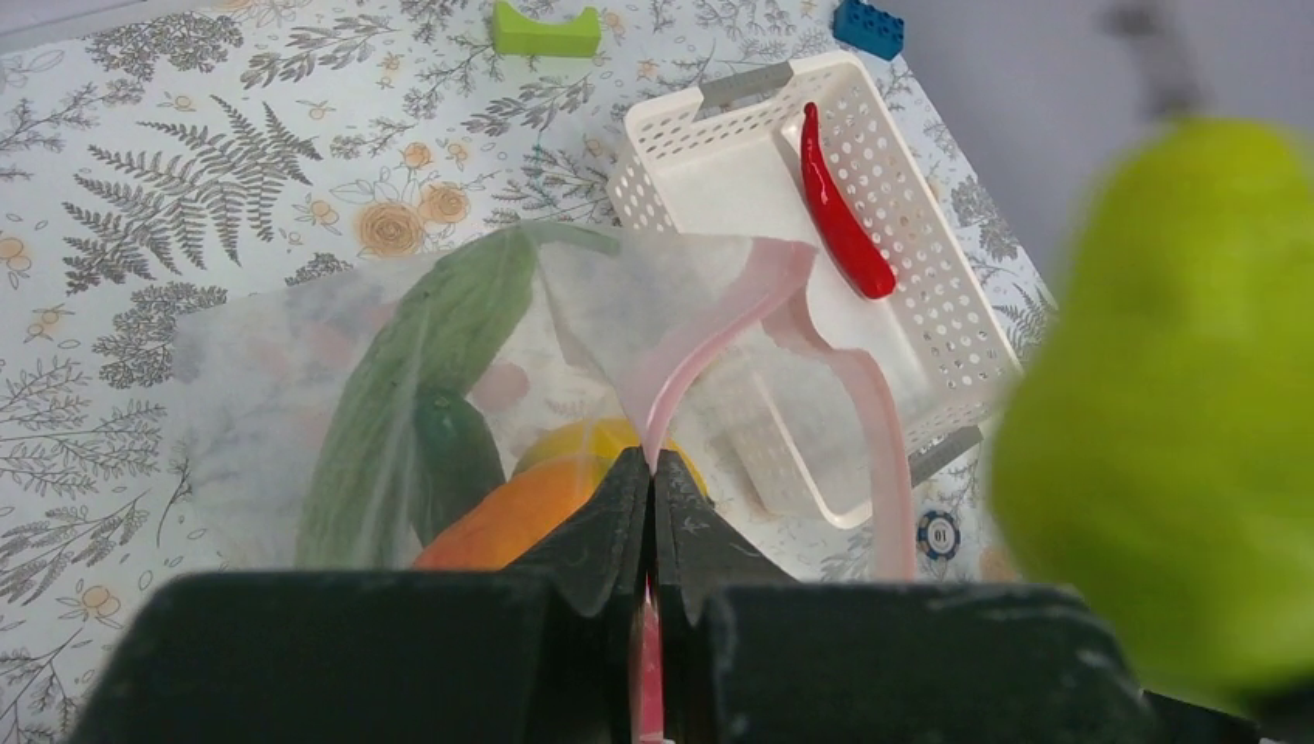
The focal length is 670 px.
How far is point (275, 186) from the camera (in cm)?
41.2
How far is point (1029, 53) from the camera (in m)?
0.577
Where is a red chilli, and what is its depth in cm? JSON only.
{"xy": [860, 259], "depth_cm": 53.3}
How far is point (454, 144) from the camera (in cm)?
45.9
